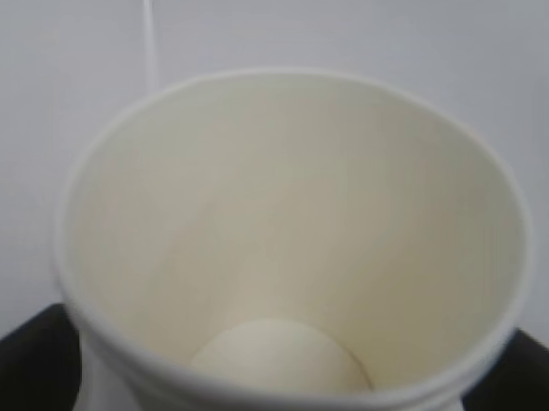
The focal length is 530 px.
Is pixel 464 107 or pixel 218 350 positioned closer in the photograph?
pixel 218 350

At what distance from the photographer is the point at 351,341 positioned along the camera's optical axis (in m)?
0.146

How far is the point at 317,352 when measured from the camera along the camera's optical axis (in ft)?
0.491

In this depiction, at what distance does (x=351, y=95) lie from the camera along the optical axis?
10.8 centimetres

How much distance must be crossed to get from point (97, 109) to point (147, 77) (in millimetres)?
34

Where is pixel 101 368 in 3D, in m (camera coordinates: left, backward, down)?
(0.046, -0.143, 0.043)

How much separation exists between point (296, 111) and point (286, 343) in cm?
7.1

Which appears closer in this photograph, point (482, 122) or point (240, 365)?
point (240, 365)

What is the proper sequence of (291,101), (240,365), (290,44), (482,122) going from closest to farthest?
(291,101) < (240,365) < (482,122) < (290,44)

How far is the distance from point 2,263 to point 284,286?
0.091 metres

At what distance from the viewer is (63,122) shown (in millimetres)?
224

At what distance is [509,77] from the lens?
270 mm

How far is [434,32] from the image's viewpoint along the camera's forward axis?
0.997 feet

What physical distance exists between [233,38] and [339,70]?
0.063 m

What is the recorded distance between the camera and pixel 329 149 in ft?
0.382

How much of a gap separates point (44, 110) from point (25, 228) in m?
0.073

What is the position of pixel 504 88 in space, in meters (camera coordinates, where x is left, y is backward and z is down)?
(-0.112, -0.261, -0.057)

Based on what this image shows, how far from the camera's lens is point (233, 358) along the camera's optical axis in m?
0.147

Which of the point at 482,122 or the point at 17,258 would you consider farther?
the point at 482,122

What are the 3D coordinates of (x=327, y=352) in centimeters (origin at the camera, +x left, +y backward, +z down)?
(-1.5, -15.0, 4.1)

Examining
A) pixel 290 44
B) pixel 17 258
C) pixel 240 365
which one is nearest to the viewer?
pixel 240 365

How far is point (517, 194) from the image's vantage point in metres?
0.199

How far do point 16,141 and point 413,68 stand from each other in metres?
0.190
